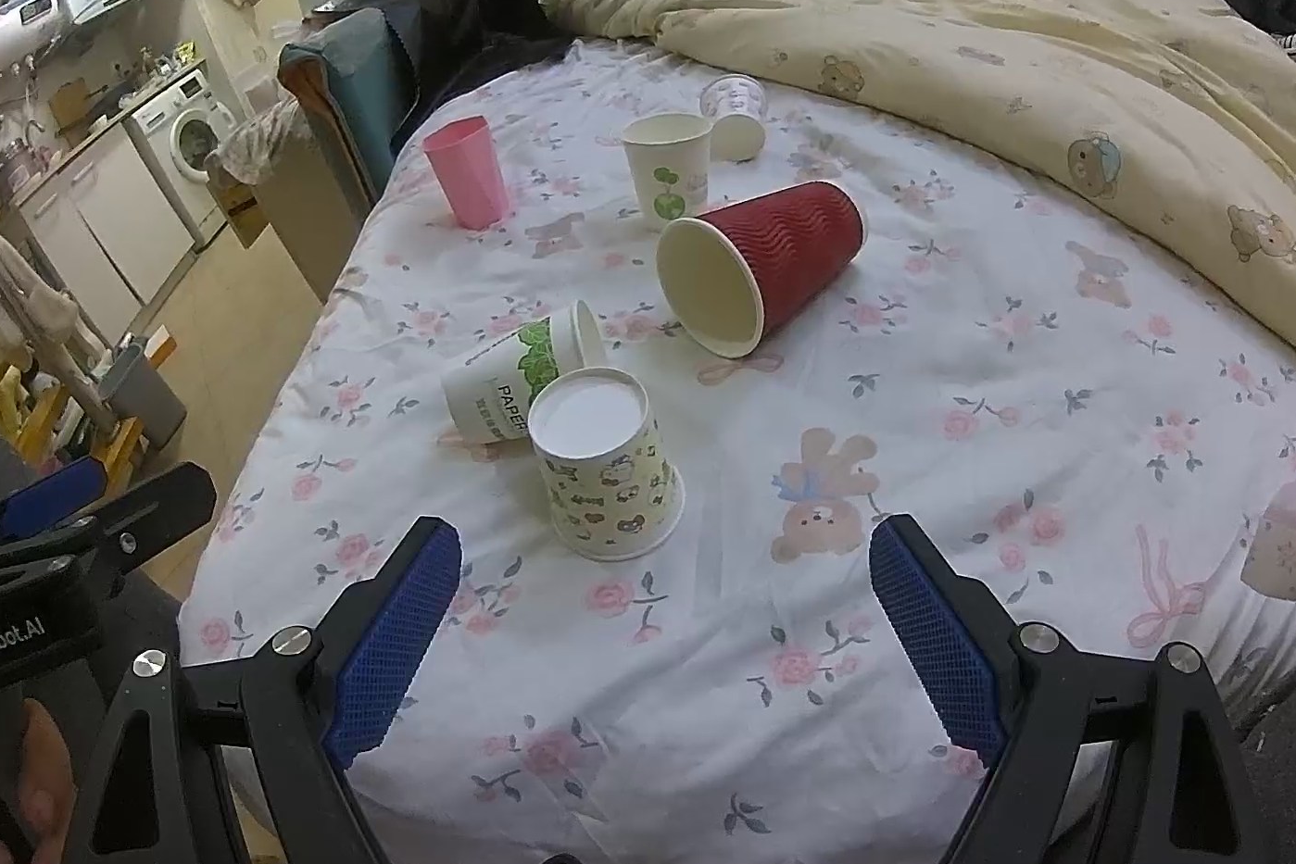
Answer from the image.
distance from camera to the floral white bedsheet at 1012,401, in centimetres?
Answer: 27.2 cm.
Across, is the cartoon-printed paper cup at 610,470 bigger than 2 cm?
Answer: Yes.
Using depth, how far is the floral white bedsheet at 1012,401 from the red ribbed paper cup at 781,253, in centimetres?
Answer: 15.5 cm.
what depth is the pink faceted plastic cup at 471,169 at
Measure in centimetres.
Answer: 46.3 cm.
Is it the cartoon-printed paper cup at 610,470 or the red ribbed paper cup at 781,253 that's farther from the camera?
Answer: The red ribbed paper cup.
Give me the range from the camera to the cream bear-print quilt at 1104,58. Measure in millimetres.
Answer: 427 mm.
